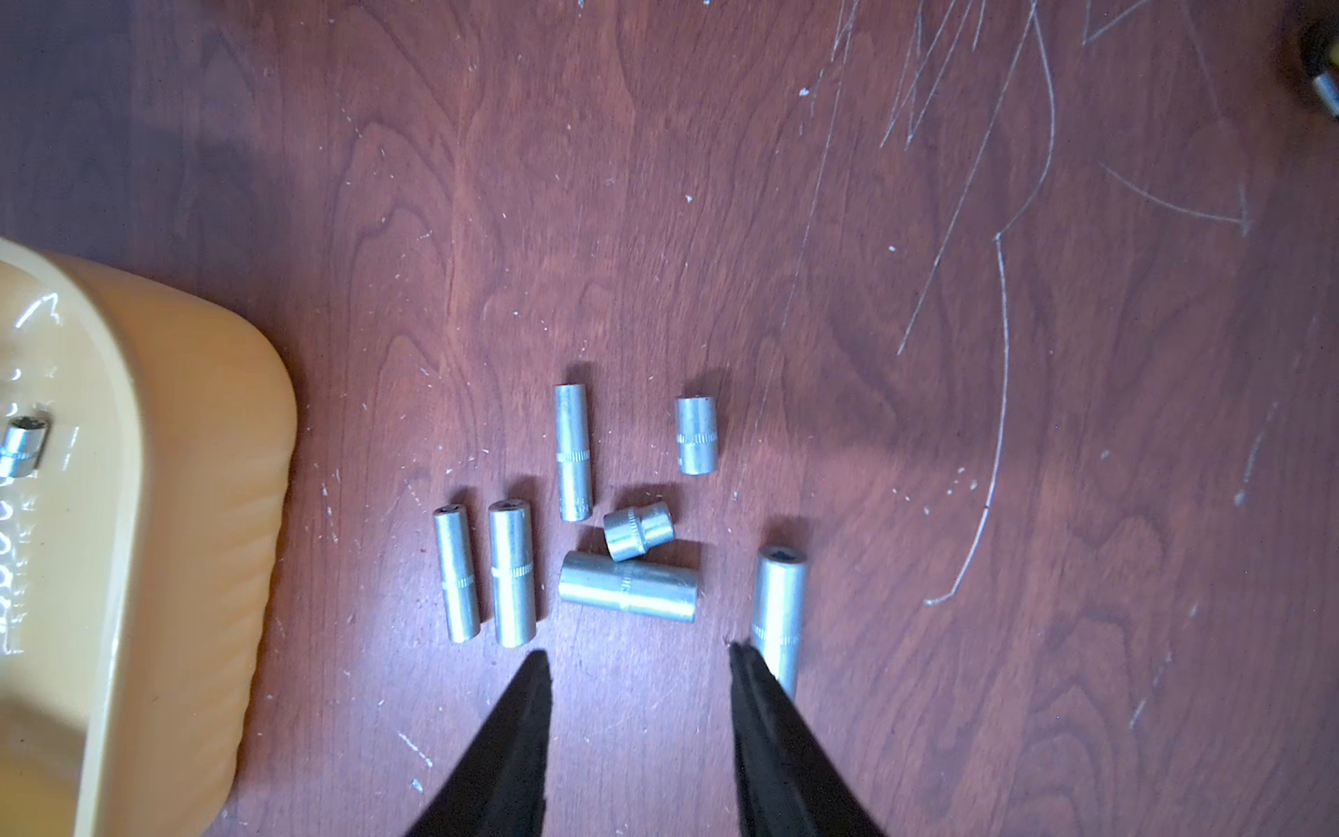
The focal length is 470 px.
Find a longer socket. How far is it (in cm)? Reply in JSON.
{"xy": [569, 396], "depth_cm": 16.1}
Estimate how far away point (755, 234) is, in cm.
15.6
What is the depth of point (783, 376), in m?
0.158
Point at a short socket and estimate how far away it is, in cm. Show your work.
Pixel: (639, 530)
Edge pixels: (606, 539), (671, 521)
Size in the image = √((671 − 606)² + (539 − 521)²) = 67 px
Actual size ≈ 2.3 cm
Distance from the camera = focal length × actual size / size in the image = 470 × 2.3 / 67 = 16.1 cm
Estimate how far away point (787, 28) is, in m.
0.149
